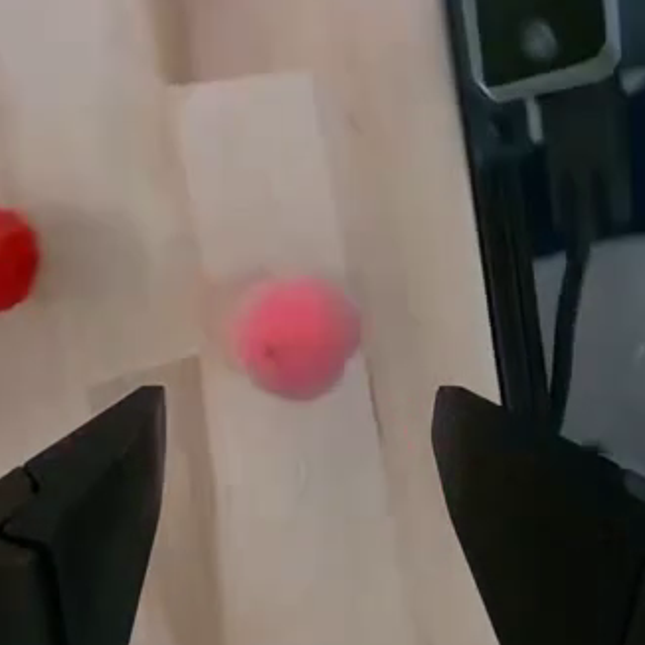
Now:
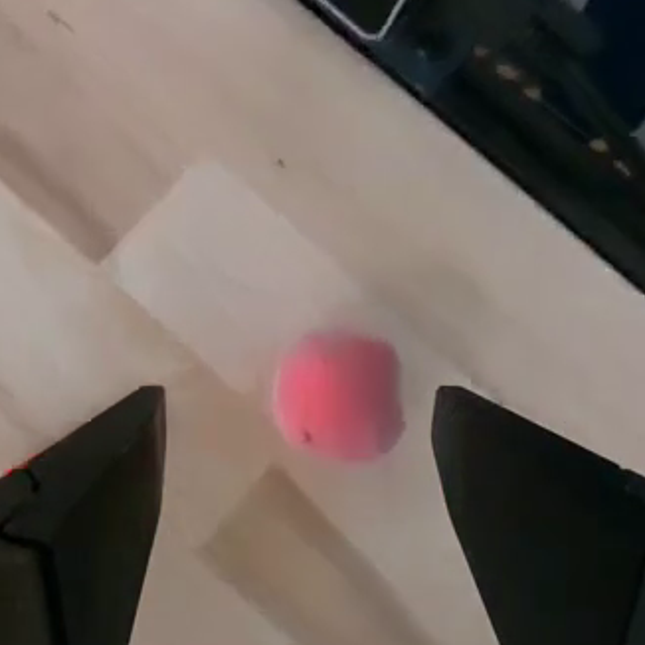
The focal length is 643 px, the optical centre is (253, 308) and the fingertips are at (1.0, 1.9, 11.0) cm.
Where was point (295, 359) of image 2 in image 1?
[289, 292]
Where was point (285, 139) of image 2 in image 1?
[369, 110]
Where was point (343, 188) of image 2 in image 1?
[381, 181]
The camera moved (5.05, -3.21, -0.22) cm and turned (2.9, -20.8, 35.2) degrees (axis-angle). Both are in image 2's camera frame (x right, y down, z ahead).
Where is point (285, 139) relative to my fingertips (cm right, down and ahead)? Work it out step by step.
In image 1: (369, 110)
Lens distortion: small
With the camera's turn undone = (369, 110) rotated by (-2.9, 20.8, -35.2) degrees = (471, 19)
Parallax in x = 471 − 285 = 186 px
Pixels from centre = 471 − 253 = 218 px
Depth = (focal length × move right − pixels from centre × move ahead) / parallax = (643 × 5.05 − 218 × (-0.22)) / 186 = (3247.15 − (-47.96)) / 186 = 3295.11 / 186 = 17.7 cm
Right of the camera = (x − centre x) × depth / focal length = (285 − 253) × 17.7 / 643 = 0.9 cm
Down from the camera = (y − centre y) × depth / focal length = (139 − 308) × 17.7 / 643 = -4.7 cm
Offset = (right, down, depth) − fingertips = (0.9, -4.7, 17.7) − (1.0, 1.9, 11.0) = (-0.1, -6.6, 6.7) cm
If I closed now, would that point be between the fingertips? no
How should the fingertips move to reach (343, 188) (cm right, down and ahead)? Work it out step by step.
In image 1: (381, 181)
Lens distortion: small
With the camera's turn undone = (381, 181) rotated by (-2.9, 20.8, -35.2) degrees = (530, 69)
Parallax in x = 530 − 343 = 187 px
Pixels from centre = 530 − 253 = 277 px
Depth = (focal length × move right − pixels from centre × move ahead) / parallax = (643 × 5.05 − 277 × (-0.22)) / 187 = (3247.15 − (-60.94)) / 187 = 3308.09 / 187 = 17.7 cm
Right of the camera = (x − centre x) × depth / focal length = (343 − 253) × 17.7 / 643 = 2.5 cm
Down from the camera = (y − centre y) × depth / focal length = (188 − 308) × 17.7 / 643 = -3.3 cm
Offset = (right, down, depth) − fingertips = (2.5, -3.3, 17.7) − (1.0, 1.9, 11.0) = (1.5, -5.2, 6.7) cm
If I closed now, would that point be between the fingertips? no
